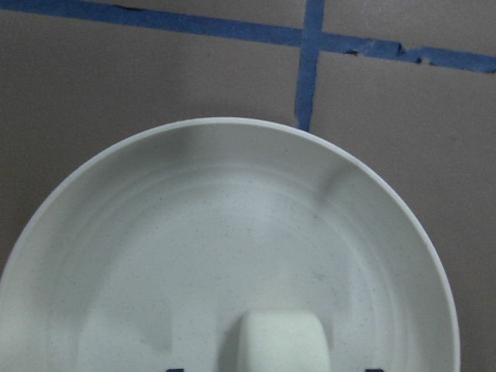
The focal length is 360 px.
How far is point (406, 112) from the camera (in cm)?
19.7
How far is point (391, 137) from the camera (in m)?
0.196
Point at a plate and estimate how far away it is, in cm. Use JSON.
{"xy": [232, 217], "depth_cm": 18.7}
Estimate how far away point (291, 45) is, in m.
0.196
